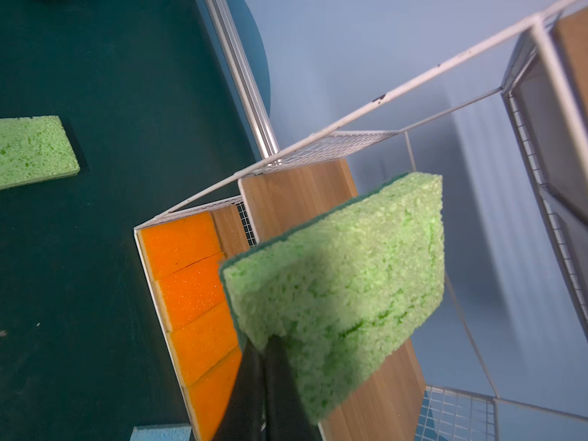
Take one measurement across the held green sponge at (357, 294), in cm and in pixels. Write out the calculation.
Physical size ~ 7.1 cm
Edge pixels: (319, 216), (388, 356)
Apparent size = sqrt((388 - 319)**2 + (356 - 216)**2) = 156 px
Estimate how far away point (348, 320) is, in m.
0.103
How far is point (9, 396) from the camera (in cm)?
24.7
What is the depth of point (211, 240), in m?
0.406
